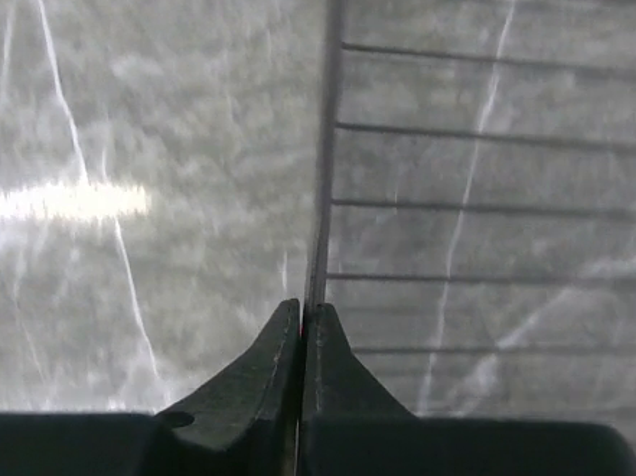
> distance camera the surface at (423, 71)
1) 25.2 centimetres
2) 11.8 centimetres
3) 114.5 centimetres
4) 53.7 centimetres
1) 25.2 centimetres
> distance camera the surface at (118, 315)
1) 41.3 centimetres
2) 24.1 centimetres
2) 24.1 centimetres
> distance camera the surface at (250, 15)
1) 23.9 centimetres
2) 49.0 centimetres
1) 23.9 centimetres
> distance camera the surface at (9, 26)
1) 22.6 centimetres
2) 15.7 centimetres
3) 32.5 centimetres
1) 22.6 centimetres
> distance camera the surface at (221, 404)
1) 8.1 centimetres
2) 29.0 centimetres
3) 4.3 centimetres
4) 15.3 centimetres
1) 8.1 centimetres
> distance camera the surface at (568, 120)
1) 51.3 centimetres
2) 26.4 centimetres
2) 26.4 centimetres
